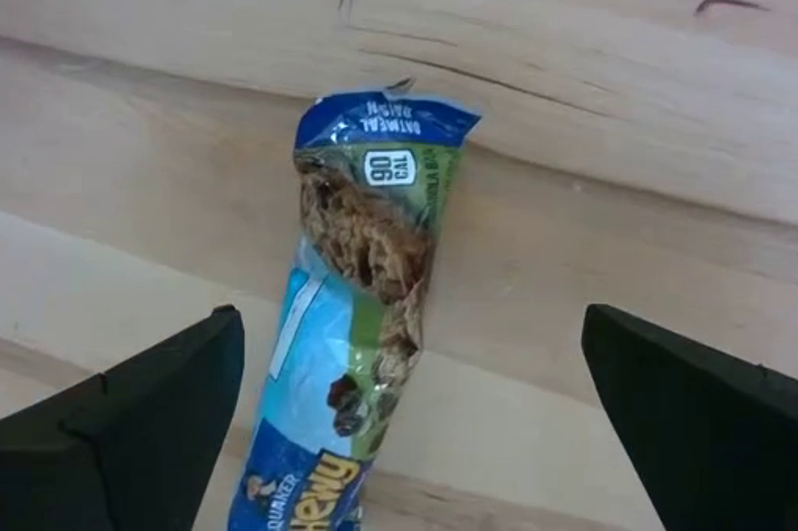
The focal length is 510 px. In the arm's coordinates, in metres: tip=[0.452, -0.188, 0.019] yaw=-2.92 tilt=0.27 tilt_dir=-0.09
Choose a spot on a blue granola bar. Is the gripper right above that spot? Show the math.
Blue granola bar: at (358, 328)
Going straight down, the gripper lands at: (443, 294)
Gap right in the picture: about -0.017 m
Gap up in the picture: about -0.003 m
Picture right, in the arm's axes = (cos(yaw), sin(yaw)) = (cos(-2.92), sin(-2.92)) = (-0.976, -0.220)
Picture up, in the arm's axes = (-sin(yaw), cos(yaw)) = (0.220, -0.976)
Move = gap right * picture right + gap up * picture up = -0.017 * (-0.976, -0.220) + (-0.003) * (0.220, -0.976) = (0.016, 0.007) m
Target = tip + move = (0.452, -0.188) + (0.016, 0.007) = (0.468, -0.181) m
Length of the move = sqrt(0.016^2 + 0.007^2) = 0.017 m
Lined up (within 0.02 m)? 0.017 < 0.02, so yes
